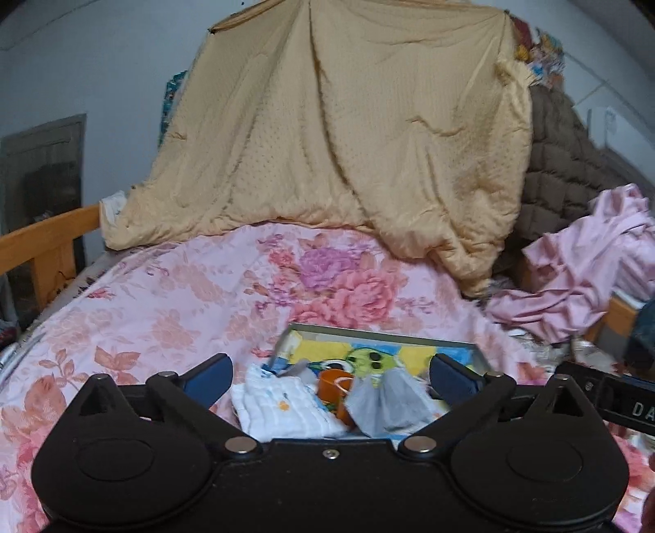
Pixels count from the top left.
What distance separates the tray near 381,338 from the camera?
Approx. 54.9 cm.
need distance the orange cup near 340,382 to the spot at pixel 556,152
Approx. 81.0 cm.
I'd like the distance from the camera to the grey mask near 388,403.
Approx. 33.0 cm.
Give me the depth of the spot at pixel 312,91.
Approx. 87.2 cm.
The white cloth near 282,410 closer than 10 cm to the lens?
Nope.
